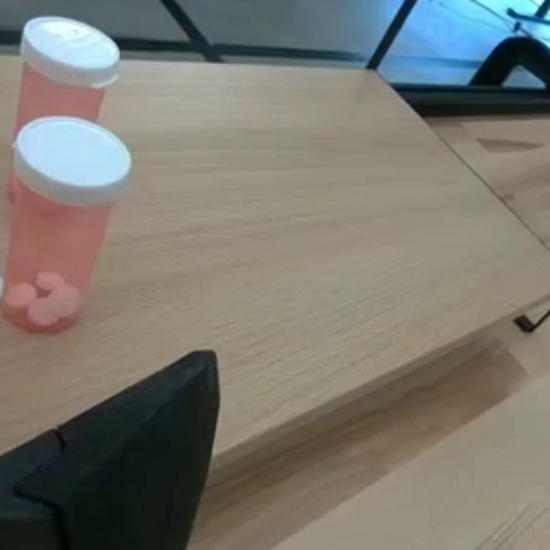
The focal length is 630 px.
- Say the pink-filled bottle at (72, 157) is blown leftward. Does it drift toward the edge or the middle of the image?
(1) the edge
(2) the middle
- 1
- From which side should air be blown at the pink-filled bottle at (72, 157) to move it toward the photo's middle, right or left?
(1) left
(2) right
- 1
